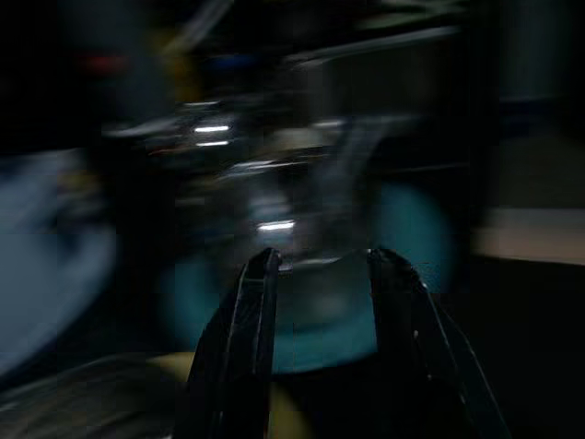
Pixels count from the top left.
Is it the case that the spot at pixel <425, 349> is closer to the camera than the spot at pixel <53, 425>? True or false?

True

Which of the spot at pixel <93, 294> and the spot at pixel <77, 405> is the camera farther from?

The spot at pixel <93, 294>

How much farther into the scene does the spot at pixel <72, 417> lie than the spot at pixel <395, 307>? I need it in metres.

About 0.128 metres

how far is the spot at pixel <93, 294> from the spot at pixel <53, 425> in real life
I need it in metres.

About 0.164 metres

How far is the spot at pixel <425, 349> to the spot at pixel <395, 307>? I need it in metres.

About 0.013 metres

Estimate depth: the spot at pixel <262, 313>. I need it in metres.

About 0.080 metres

